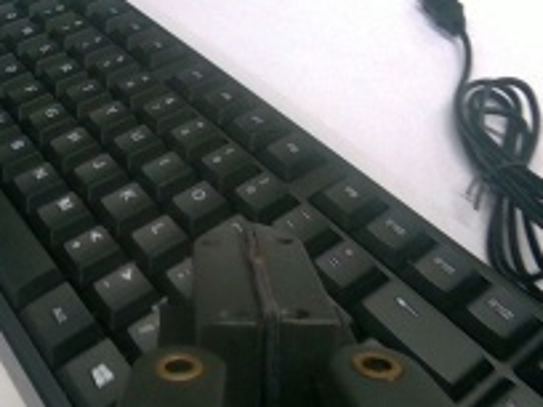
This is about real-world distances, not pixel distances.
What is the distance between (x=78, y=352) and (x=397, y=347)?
8.7 centimetres

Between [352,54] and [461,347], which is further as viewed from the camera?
[352,54]

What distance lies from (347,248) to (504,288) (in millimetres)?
45

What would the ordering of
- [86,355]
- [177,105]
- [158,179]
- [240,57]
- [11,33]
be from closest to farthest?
[86,355], [158,179], [177,105], [11,33], [240,57]

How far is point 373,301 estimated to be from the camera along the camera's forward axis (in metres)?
0.166

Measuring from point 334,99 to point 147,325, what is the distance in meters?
0.152

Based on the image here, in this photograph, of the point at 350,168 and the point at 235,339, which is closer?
the point at 235,339

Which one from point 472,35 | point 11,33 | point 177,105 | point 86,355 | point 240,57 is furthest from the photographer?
point 472,35

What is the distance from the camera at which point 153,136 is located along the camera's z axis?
0.210 m

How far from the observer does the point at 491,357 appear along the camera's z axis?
0.531ft

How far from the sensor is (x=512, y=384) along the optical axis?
15.4 centimetres

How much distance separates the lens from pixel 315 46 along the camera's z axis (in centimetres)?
30.0

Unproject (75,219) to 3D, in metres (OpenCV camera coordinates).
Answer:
(-0.063, 0.005, 0.181)

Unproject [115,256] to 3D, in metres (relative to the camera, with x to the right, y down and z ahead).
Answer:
(-0.048, 0.016, 0.172)

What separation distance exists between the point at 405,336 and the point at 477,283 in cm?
3.1

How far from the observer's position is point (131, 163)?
0.202m

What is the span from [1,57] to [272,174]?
5.29 inches

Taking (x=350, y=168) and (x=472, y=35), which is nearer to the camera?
(x=350, y=168)

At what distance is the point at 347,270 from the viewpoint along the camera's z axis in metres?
0.173

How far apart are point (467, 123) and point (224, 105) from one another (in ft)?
0.337

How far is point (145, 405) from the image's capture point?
6.2cm

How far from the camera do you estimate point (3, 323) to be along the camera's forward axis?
0.521 ft

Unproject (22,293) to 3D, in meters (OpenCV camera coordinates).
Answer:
(-0.074, 0.027, 0.162)
